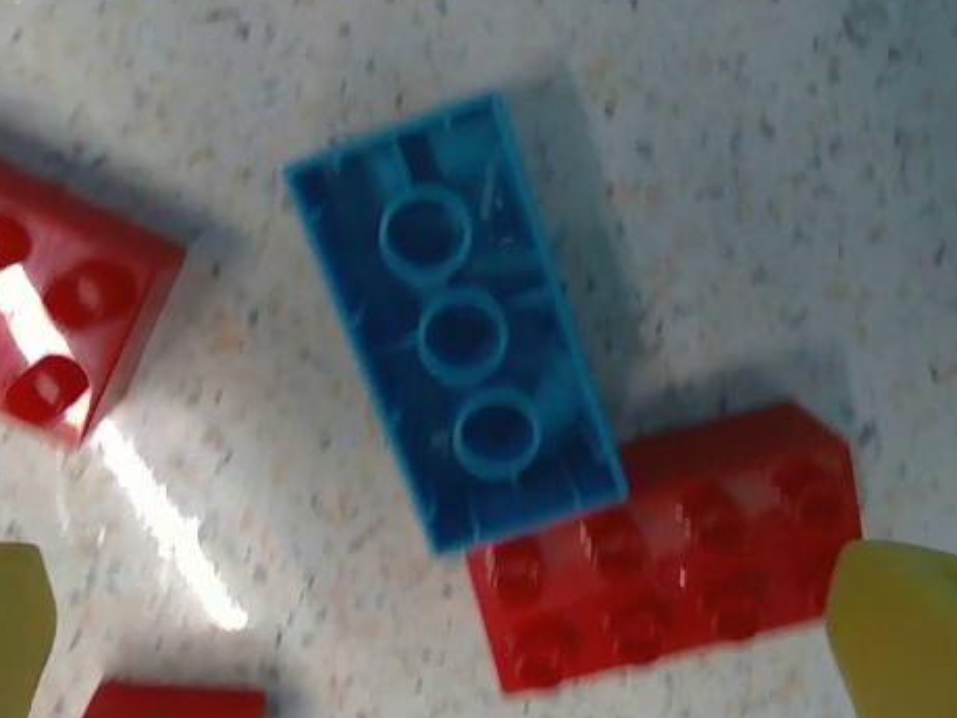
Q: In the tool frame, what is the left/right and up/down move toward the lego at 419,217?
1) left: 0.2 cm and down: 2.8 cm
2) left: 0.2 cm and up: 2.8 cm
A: 2) left: 0.2 cm and up: 2.8 cm
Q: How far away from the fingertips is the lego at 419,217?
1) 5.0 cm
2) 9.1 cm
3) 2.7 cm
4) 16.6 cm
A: 1) 5.0 cm
